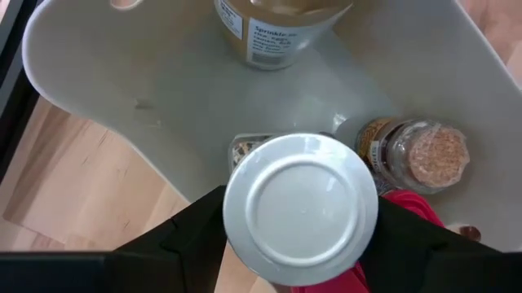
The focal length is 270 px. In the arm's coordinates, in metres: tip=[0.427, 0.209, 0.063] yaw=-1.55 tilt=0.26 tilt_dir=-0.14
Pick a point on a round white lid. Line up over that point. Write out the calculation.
Round white lid: at (301, 209)
Spot straight below the gripper: (287, 194)
Gap right in the picture ≈ -0.001 m
Gap up in the picture ≈ 0.007 m, after correcting for the viewing angle (in raw pixels, the point is below the landing spot)
Picture right, in the arm's axes = (cos(yaw), sin(yaw)) = (cos(-1.55), sin(-1.55)) = (0.021, -1.000)
Picture up, in the arm's axes = (-sin(yaw), cos(yaw)) = (1.000, 0.021)
Move = gap right · picture right + gap up · picture up = -0.001 · (0.021, -1.000) + 0.007 · (1.000, 0.021) = (0.007, 0.001) m
Target = tip + move = (0.427, 0.209) + (0.007, 0.001) = (0.434, 0.210) m
Length of the move = √(0.007² + 0.001²) = 0.007 m
Lined up before moving (within 0.02 m)? 0.007 < 0.02, so yes
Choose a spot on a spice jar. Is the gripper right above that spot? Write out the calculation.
Spice jar: at (416, 155)
Spot straight below the gripper: (287, 194)
Gap right in the picture ≈ 0.062 m
Gap up in the picture ≈ 0.015 m
Picture right, in the arm's axes = (cos(yaw), sin(yaw)) = (cos(-1.55), sin(-1.55)) = (0.021, -1.000)
Picture up, in the arm's axes = (-sin(yaw), cos(yaw)) = (1.000, 0.021)
Move = gap right · picture right + gap up · picture up = 0.062 · (0.021, -1.000) + 0.015 · (1.000, 0.021) = (0.016, -0.062) m
Target = tip + move = (0.427, 0.209) + (0.016, -0.062) = (0.443, 0.147) m
Length of the move = √(0.016² + (-0.062)²) = 0.064 m
Lined up (within 0.02 m)? 0.064 ≥ 0.02, so no
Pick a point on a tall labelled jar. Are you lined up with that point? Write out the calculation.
Tall labelled jar: at (277, 32)
Spot straight below the gripper: (287, 194)
Gap right in the picture ≈ -0.005 m
Gap up in the picture ≈ 0.064 m
Picture right, in the arm's axes = (cos(yaw), sin(yaw)) = (cos(-1.55), sin(-1.55)) = (0.021, -1.000)
Picture up, in the arm's axes = (-sin(yaw), cos(yaw)) = (1.000, 0.021)
Move = gap right · picture right + gap up · picture up = -0.005 · (0.021, -1.000) + 0.064 · (1.000, 0.021) = (0.064, 0.006) m
Target = tip + move = (0.427, 0.209) + (0.064, 0.006) = (0.491, 0.215) m
Length of the move = √(0.064² + 0.006²) = 0.064 m
Lined up (within 0.02 m)? 0.064 ≥ 0.02, so no
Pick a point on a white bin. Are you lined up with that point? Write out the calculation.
White bin: at (97, 81)
Spot straight below the gripper: (287, 194)
Gap right in the picture ≈ -0.082 m
Gap up in the picture ≈ 0.049 m
Picture right, in the arm's axes = (cos(yaw), sin(yaw)) = (cos(-1.55), sin(-1.55)) = (0.021, -1.000)
Picture up, in the arm's axes = (-sin(yaw), cos(yaw)) = (1.000, 0.021)
Move = gap right · picture right + gap up · picture up = -0.082 · (0.021, -1.000) + 0.049 · (1.000, 0.021) = (0.047, 0.083) m
Target = tip + move = (0.427, 0.209) + (0.047, 0.083) = (0.474, 0.292) m
Length of the move = √(0.047² + 0.083²) = 0.095 m
Lined up (within 0.02 m)? 0.095 ≥ 0.02, so no
